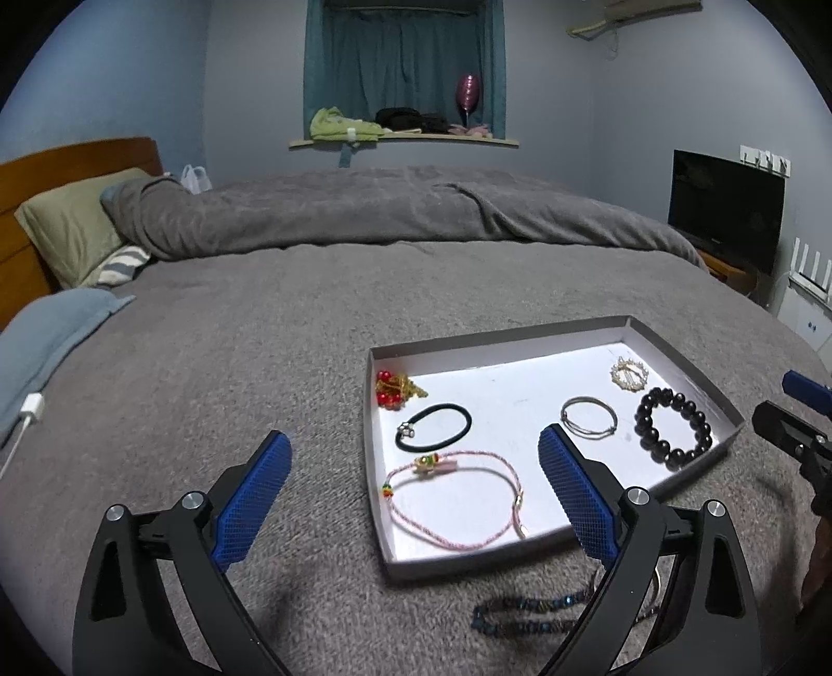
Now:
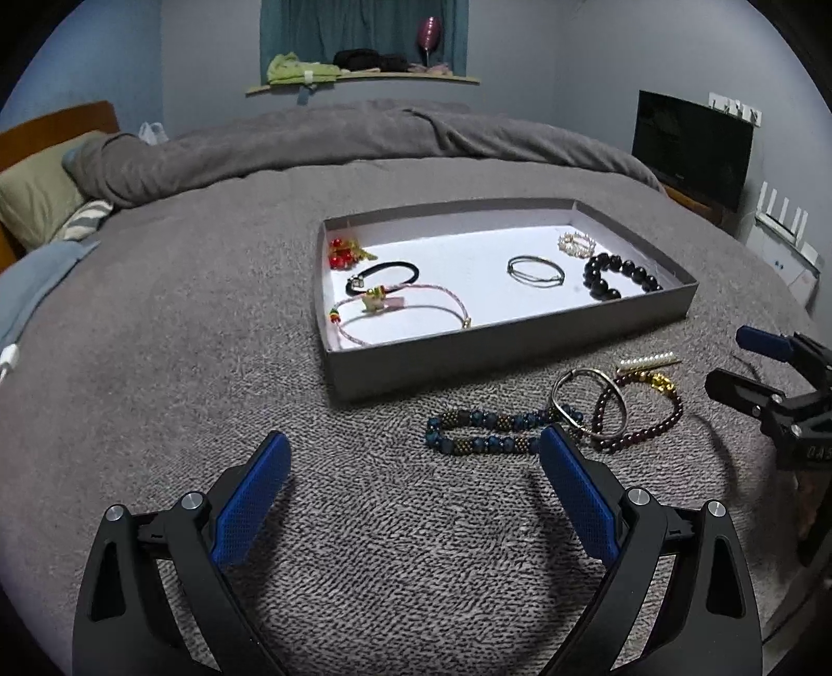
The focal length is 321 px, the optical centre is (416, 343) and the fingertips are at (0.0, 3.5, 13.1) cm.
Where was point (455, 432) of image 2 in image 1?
[498, 615]
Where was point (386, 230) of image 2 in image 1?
[435, 360]
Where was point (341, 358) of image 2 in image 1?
[400, 565]
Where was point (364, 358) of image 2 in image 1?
[421, 564]
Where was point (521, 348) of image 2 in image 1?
[567, 536]
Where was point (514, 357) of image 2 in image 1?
[560, 540]
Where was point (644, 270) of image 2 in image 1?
[693, 404]
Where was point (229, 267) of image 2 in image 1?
[268, 382]
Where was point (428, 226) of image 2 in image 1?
[479, 355]
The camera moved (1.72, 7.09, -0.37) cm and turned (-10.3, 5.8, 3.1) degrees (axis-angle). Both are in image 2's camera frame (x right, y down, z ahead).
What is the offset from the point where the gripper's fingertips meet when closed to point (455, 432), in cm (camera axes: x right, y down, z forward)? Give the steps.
Same point in image 1: (498, 615)
Lens distortion: too large to triangulate
Depth by eye: about 14.4 cm
Right of the camera = (x - centre x) * depth / focal length = (455 - 416) * 14.4 / 321 = 1.7 cm
Down from the camera = (y - centre y) * depth / focal length = (432 - 343) * 14.4 / 321 = 4.0 cm
Offset = (right, down, depth) - fingertips = (1.7, 4.0, 14.4) - (0.0, 3.5, 13.1) = (1.7, 0.5, 1.3) cm
Between the fingers? maybe
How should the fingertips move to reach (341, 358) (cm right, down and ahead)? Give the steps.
Same point in image 1: (400, 565)
Lens distortion: too large to triangulate
Depth by eye: about 13.7 cm
Right of the camera = (x - centre x) * depth / focal length = (341 - 416) * 13.7 / 321 = -3.2 cm
Down from the camera = (y - centre y) * depth / focal length = (358 - 343) * 13.7 / 321 = 0.6 cm
Offset = (right, down, depth) - fingertips = (-3.2, 0.6, 13.7) - (0.0, 3.5, 13.1) = (-3.2, -2.9, 0.6) cm
Between the fingers? no
